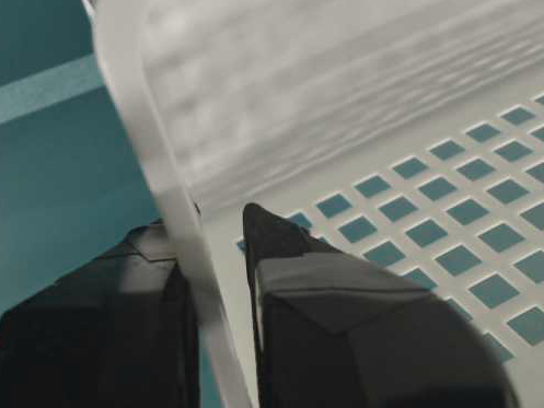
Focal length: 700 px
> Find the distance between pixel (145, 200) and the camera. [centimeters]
28.1 cm
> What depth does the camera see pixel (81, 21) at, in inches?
9.3 in
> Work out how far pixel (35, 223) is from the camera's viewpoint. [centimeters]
26.4 cm
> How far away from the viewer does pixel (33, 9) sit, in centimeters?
22.6 cm
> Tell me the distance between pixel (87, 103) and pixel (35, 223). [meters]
0.052 m
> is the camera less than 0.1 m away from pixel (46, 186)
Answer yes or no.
no
